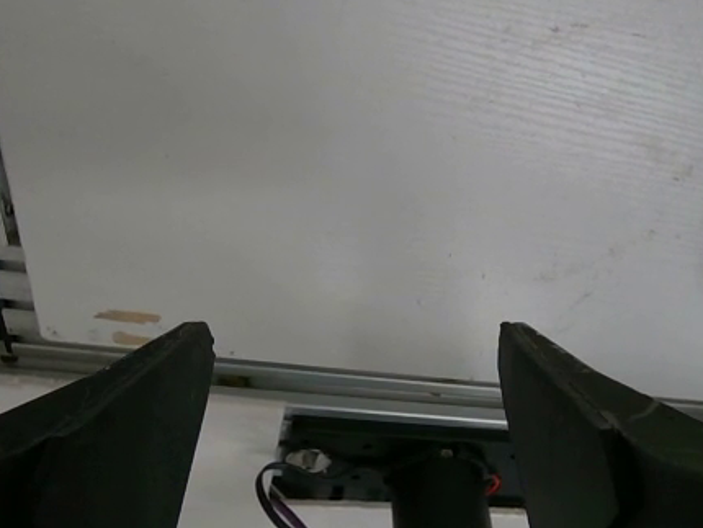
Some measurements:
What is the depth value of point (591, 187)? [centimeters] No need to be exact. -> 28 cm
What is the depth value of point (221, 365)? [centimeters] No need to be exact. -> 36 cm
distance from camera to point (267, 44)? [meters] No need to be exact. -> 0.23 m
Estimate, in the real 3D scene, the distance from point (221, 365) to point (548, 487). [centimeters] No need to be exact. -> 28 cm
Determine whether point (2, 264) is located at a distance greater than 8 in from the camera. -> yep
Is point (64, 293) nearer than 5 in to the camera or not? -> nope
